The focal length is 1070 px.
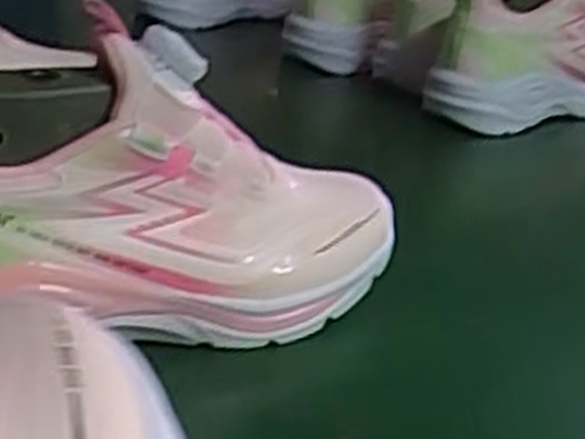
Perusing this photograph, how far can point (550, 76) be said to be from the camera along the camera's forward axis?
75.7cm

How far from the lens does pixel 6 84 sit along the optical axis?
0.400 metres

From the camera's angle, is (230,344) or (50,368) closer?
(50,368)

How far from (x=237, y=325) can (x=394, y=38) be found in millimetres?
433

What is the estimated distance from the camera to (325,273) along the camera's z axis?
0.461 m

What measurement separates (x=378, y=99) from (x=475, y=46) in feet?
0.411

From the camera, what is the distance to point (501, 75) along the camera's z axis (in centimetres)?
73.9

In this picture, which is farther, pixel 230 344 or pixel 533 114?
pixel 533 114

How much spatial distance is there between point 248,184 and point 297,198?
0.104 ft

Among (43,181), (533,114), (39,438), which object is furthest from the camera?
(533,114)

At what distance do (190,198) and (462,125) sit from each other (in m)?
0.363

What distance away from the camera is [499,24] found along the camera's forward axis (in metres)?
0.733

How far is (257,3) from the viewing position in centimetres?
99.6

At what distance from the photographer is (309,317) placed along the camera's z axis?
0.459 m

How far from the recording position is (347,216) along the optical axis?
18.79 inches

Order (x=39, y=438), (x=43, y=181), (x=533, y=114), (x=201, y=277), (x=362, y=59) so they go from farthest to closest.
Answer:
1. (x=362, y=59)
2. (x=533, y=114)
3. (x=201, y=277)
4. (x=43, y=181)
5. (x=39, y=438)

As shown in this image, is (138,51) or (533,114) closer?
(138,51)

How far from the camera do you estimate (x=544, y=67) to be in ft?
2.469

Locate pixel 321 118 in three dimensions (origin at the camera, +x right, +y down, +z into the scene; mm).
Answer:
(24, -83, 872)

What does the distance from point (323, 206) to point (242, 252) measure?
52 millimetres

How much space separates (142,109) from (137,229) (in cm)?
4.7

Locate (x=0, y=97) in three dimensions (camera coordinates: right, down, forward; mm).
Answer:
(-108, -45, 390)

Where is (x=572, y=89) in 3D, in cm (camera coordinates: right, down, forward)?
(20.2, -9.5, 77.5)
